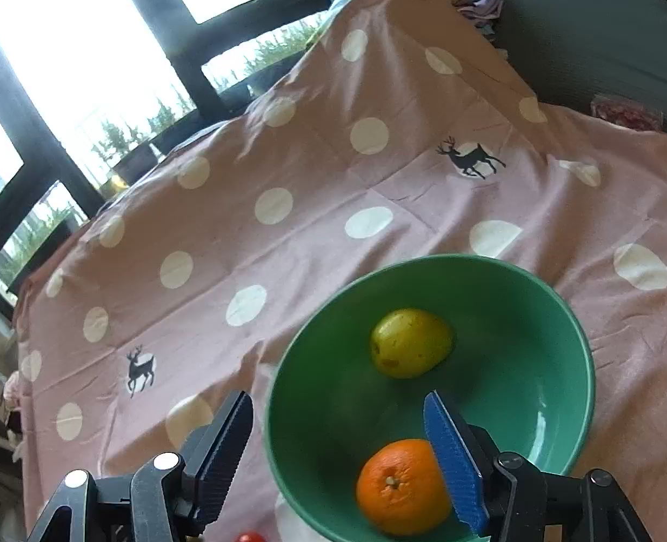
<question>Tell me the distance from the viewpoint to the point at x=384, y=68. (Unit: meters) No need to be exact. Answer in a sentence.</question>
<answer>The camera is separated from the point at x=384, y=68 by 0.49 m.</answer>
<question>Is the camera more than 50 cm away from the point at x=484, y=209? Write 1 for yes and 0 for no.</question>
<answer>0</answer>
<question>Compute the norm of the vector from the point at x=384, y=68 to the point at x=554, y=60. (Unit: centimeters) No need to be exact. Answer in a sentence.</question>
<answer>distance from the point at x=384, y=68 to the point at x=554, y=60 is roughly 32 cm</answer>
